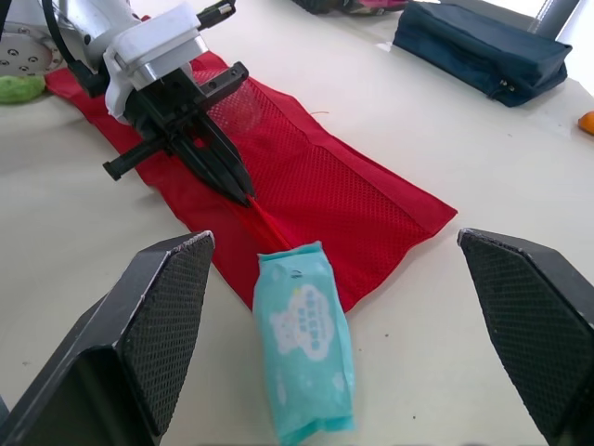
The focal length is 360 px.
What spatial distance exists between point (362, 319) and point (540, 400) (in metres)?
0.168

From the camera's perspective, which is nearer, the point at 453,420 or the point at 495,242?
the point at 495,242

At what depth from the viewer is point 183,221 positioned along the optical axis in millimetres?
268

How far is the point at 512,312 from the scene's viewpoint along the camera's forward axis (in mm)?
78

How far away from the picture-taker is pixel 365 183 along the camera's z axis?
31.2cm

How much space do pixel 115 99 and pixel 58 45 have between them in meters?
0.065

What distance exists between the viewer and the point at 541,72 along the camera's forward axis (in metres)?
0.465

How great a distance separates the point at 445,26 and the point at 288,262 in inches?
18.55

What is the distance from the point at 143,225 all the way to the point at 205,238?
18.8 centimetres

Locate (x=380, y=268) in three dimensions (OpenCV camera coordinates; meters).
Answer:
(0.058, 0.032, 0.256)

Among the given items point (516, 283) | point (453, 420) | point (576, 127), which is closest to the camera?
point (516, 283)

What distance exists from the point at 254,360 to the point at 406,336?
9.6 cm

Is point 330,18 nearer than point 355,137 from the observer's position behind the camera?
No

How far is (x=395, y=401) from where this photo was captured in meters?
0.202

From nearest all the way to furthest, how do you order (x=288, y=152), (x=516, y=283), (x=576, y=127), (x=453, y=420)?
(x=516, y=283) < (x=453, y=420) < (x=288, y=152) < (x=576, y=127)

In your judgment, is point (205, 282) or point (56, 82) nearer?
point (205, 282)

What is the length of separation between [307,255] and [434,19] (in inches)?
18.47

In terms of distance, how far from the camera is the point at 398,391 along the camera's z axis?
0.677ft

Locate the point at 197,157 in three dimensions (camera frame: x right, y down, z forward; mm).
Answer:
(-73, -47, 260)

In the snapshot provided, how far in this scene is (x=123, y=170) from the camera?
0.245 m

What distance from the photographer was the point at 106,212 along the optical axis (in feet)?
0.880

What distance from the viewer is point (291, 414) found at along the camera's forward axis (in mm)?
172

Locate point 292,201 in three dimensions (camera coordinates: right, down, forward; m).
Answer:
(-0.004, -0.017, 0.288)
